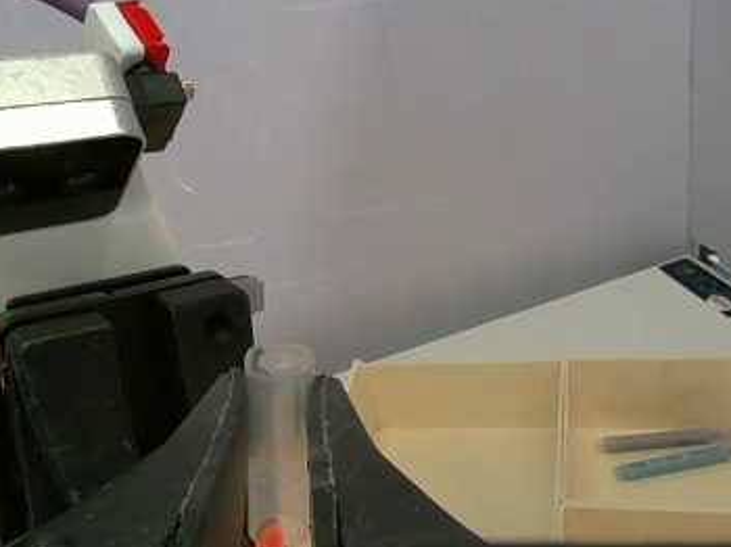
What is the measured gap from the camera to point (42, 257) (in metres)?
0.20

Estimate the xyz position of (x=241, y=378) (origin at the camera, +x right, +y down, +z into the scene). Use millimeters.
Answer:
(-22, 18, 142)

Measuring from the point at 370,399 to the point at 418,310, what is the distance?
0.630 ft

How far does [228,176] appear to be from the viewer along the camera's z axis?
72.1cm

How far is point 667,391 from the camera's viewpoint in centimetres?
62.2

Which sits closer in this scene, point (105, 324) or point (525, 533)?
point (105, 324)

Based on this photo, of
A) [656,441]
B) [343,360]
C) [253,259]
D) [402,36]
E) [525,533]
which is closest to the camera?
[525,533]

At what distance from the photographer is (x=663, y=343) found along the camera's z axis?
74.1 cm

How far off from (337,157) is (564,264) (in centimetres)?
28.2

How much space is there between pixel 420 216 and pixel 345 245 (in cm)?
7.8

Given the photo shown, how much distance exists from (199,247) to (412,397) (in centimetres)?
23.8

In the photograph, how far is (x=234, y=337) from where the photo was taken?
20.4 centimetres

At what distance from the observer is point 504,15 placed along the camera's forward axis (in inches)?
28.89

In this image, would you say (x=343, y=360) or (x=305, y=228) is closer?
(x=305, y=228)

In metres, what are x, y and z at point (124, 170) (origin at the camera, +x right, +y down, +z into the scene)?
(-0.055, -0.024, 0.186)

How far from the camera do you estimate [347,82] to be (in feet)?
2.35

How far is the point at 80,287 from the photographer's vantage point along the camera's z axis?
0.667 feet
